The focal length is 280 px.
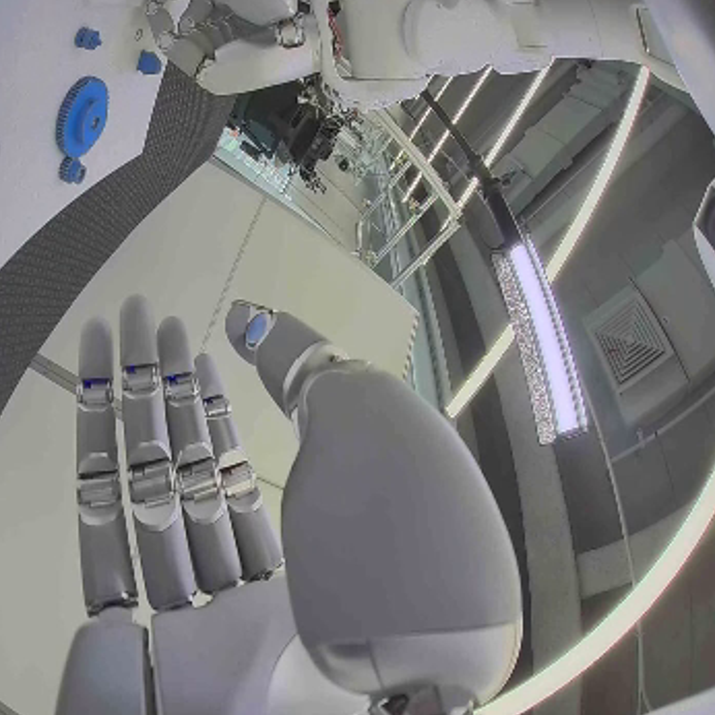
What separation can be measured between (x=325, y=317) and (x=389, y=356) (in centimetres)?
39.9

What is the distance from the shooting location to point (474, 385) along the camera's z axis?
1.629 meters

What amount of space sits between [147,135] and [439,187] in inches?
55.19

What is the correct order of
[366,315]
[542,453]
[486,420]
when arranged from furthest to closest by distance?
[486,420]
[542,453]
[366,315]

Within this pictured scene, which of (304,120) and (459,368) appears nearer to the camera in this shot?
(304,120)

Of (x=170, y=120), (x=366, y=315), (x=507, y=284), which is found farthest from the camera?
(x=366, y=315)

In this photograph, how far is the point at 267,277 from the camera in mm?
1287

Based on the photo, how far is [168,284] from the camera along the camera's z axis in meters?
1.089

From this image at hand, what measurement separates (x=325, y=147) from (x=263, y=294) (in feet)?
3.712

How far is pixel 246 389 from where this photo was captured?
1248mm

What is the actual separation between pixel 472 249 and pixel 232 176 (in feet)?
8.065

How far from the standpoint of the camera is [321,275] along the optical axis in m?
1.379

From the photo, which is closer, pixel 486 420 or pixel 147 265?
pixel 147 265

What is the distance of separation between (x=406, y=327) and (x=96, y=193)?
1471mm

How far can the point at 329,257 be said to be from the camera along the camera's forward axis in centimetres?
138.6

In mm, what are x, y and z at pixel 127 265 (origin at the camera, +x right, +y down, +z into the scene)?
(-1036, -396, 991)

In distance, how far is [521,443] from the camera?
2.056 m

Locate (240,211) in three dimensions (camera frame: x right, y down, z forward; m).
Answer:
(-0.530, -0.582, 1.216)

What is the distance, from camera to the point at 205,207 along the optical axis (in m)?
1.144

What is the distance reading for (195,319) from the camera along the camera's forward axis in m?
1.156

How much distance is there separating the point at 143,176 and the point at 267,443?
1144 millimetres

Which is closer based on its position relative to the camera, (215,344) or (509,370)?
(215,344)

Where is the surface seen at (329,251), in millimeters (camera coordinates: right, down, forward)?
(-128, -430, 1383)
